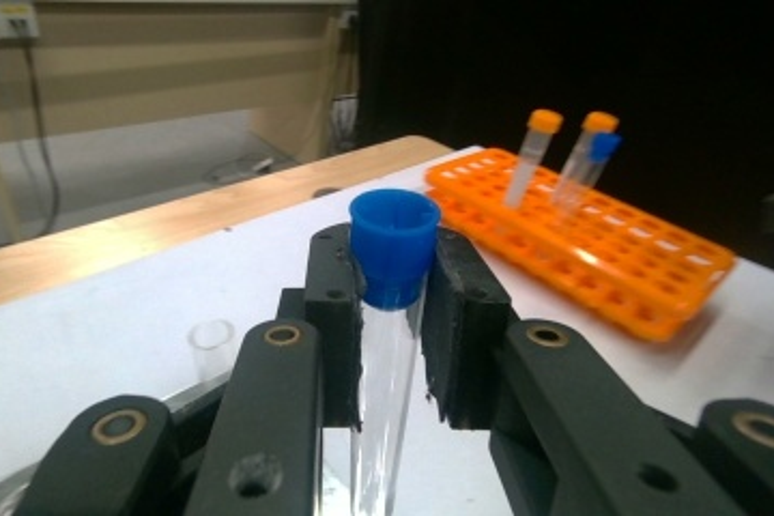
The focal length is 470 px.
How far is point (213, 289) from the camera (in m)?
0.348
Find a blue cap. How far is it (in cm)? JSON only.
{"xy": [392, 213], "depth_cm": 10.4}
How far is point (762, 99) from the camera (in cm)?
80.5
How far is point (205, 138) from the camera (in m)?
2.198
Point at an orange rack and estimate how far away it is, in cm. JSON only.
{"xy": [643, 271], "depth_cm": 34.3}
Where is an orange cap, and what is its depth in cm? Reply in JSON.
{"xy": [545, 123], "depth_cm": 35.5}
